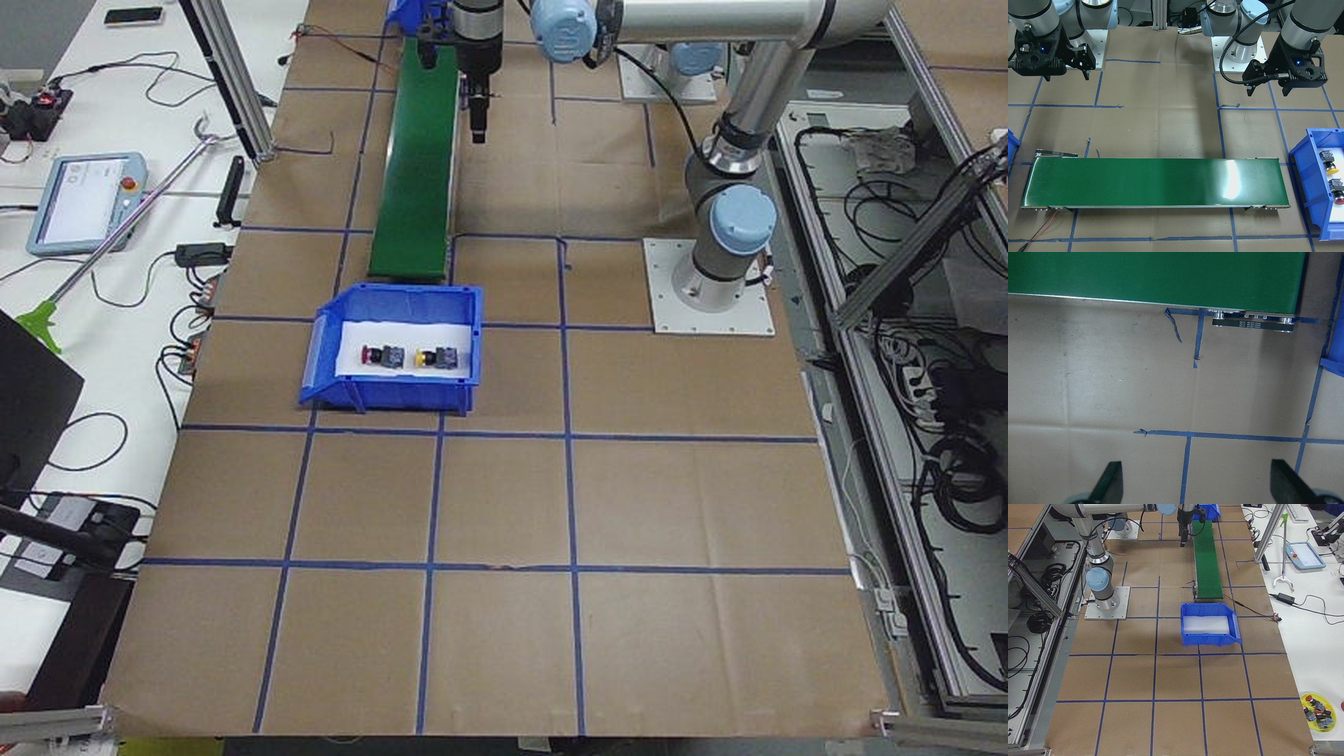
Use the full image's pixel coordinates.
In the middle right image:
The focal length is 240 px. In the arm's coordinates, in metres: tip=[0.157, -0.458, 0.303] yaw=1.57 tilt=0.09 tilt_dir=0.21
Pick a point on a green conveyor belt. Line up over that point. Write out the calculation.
Green conveyor belt: at (1155, 272)
Spot straight below the gripper: (1180, 376)
Gap right in the image: about -0.035 m
Gap up in the image: about 0.170 m
Image right, in the arm's axes = (cos(yaw), sin(yaw)) = (cos(1.57), sin(1.57)) = (0.001, 1.000)
Image up, in the arm's axes = (-sin(yaw), cos(yaw)) = (-1.000, 0.001)
Move = gap right * image right + gap up * image up = -0.035 * (0.001, 1.000) + 0.170 * (-1.000, 0.001) = (-0.170, -0.035) m
Target = tip + move = (0.157, -0.458) + (-0.170, -0.035) = (-0.013, -0.493) m
Length of the move = sqrt((-0.170)^2 + (-0.035)^2) = 0.174 m
Lined up to begin with (within 0.02 m)? 0.174 >= 0.02, so no
